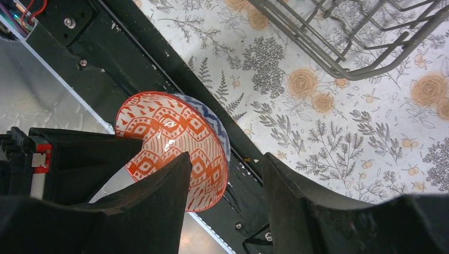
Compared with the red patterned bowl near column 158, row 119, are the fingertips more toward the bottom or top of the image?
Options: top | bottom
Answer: bottom
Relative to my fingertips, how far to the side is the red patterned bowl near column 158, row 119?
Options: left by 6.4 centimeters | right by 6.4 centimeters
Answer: left by 6.4 centimeters
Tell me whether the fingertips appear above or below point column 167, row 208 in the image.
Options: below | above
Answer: above
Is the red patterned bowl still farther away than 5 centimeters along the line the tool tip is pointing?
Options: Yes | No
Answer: Yes
